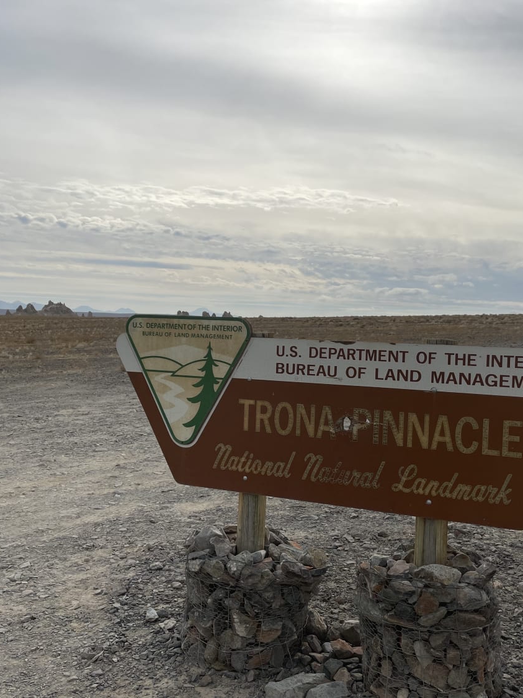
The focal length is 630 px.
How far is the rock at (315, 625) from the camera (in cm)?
396.3
